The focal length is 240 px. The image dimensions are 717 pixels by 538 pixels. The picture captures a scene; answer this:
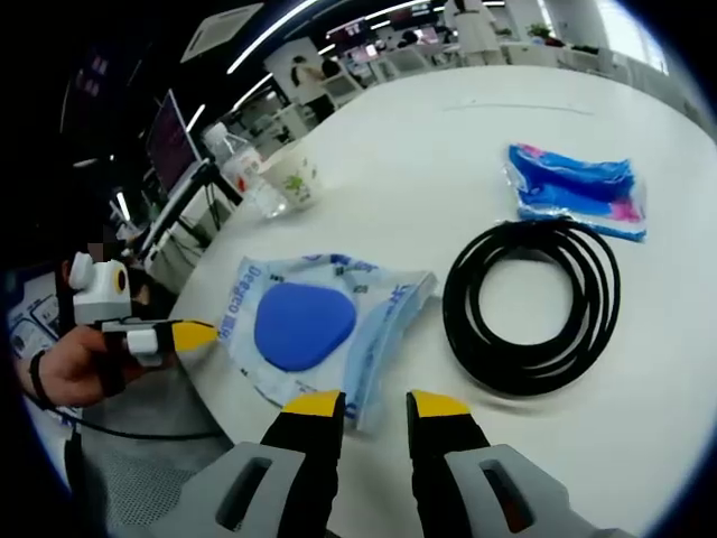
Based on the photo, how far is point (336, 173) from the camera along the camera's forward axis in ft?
1.118

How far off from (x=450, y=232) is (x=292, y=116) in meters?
3.962

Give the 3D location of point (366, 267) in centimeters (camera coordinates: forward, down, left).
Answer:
(18.5, -0.9, 0.1)

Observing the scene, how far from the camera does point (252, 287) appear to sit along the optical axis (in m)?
0.229

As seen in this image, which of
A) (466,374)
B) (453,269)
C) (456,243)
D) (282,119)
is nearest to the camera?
(466,374)

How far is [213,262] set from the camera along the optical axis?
0.383 meters

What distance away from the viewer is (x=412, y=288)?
147 mm

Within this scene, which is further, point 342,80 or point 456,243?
point 342,80

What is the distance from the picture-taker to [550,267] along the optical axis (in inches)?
4.95

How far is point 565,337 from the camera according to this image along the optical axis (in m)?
0.094

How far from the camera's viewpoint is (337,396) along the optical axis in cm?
9.6

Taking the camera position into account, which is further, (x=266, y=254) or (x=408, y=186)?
(x=266, y=254)

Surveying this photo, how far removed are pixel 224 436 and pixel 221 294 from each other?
201 mm

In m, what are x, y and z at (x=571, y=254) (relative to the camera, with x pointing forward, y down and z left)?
(0.111, -0.016, -0.131)

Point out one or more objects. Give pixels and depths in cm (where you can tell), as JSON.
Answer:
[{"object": "pouch", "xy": [577, 188]}, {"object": "cable", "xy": [532, 305]}, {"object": "bottle", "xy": [241, 168], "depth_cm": 27.2}]

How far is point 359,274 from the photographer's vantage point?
18.5 centimetres

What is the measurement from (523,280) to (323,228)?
8.24 inches

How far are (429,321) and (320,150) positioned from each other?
18.16 inches
